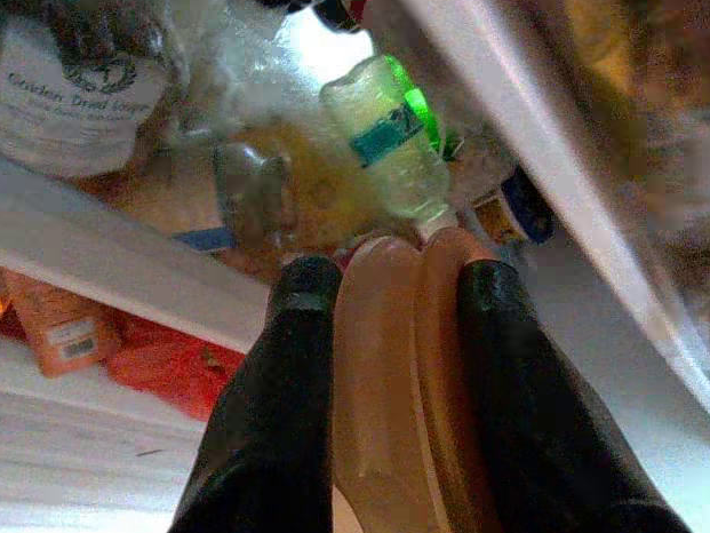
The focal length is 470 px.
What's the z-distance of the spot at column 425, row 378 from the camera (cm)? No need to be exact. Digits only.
7

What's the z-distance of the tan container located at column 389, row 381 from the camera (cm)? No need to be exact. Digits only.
8

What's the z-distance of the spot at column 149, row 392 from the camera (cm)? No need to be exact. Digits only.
33

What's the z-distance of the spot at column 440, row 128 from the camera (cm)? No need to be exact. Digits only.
33

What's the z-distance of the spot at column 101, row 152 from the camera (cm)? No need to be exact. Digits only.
25

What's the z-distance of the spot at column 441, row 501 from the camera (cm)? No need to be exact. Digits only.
6

